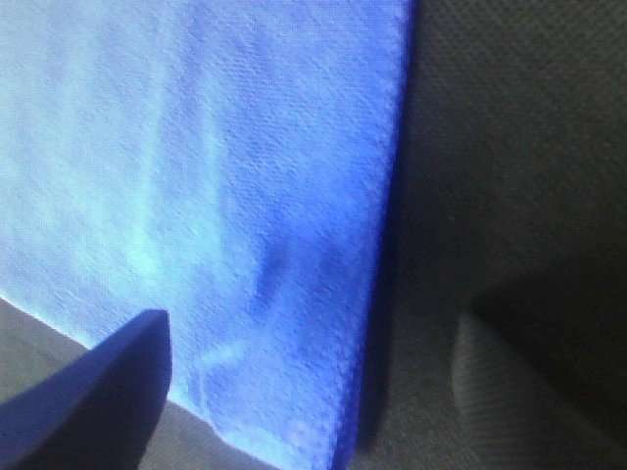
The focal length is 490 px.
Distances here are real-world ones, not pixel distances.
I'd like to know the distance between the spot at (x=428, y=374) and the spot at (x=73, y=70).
16.3 cm
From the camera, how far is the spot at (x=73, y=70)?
18.4 cm
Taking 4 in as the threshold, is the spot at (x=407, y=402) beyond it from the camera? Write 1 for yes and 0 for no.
1
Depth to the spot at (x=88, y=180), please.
19.4 cm
